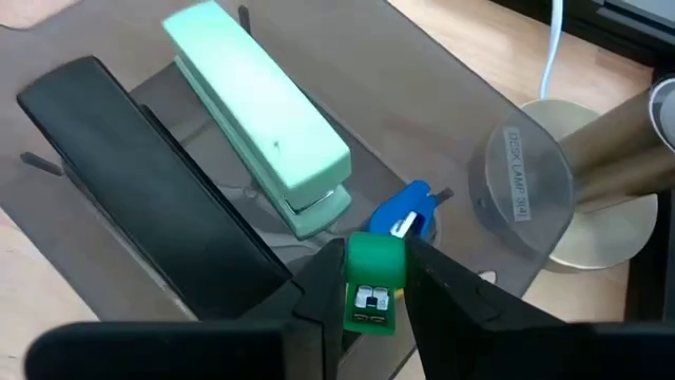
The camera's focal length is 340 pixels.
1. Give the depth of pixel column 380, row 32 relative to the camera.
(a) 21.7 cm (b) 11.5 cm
(a) 21.7 cm
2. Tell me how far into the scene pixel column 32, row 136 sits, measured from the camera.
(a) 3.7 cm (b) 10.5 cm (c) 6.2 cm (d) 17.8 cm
(d) 17.8 cm
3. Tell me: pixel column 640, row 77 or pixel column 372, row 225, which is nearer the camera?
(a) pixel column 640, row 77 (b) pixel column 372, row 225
(b) pixel column 372, row 225
